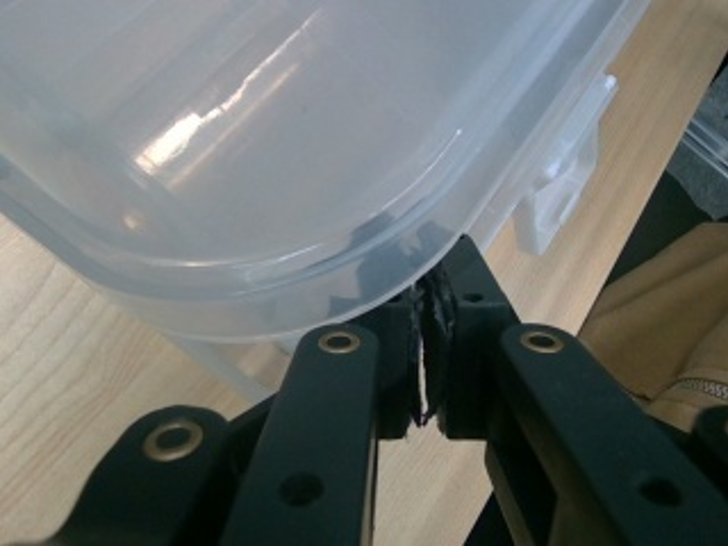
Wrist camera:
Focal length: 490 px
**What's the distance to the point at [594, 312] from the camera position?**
About 34.0 cm

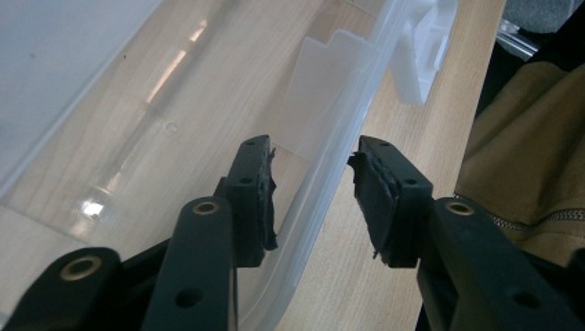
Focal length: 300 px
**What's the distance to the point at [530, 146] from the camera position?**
About 23.3 cm

